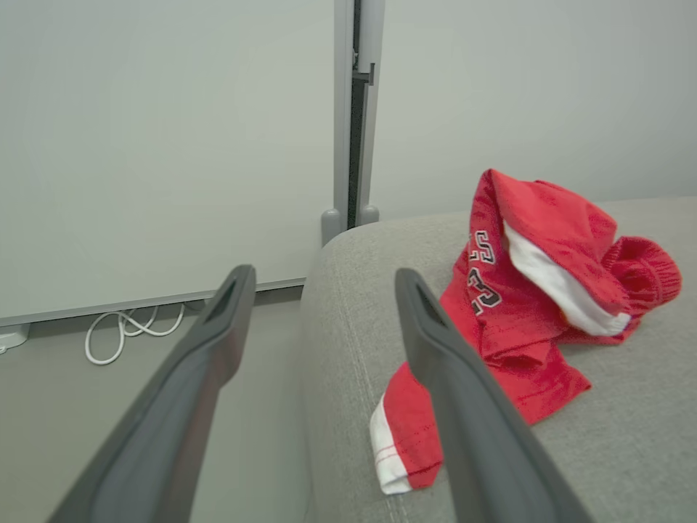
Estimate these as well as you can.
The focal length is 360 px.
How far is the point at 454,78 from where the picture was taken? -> 0.610 metres
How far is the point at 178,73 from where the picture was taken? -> 0.505 metres
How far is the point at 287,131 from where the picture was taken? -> 0.594 metres
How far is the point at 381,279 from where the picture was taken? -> 0.337 metres
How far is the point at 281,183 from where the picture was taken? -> 0.643 metres
